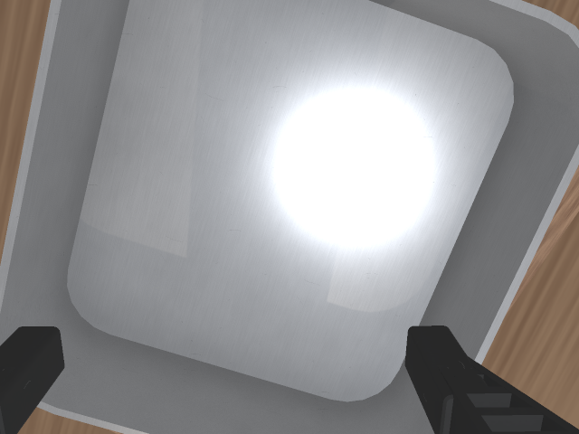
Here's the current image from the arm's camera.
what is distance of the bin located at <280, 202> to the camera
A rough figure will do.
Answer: 317 mm
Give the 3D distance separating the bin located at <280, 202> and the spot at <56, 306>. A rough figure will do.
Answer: 161 mm
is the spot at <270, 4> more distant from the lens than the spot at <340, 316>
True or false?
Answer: false
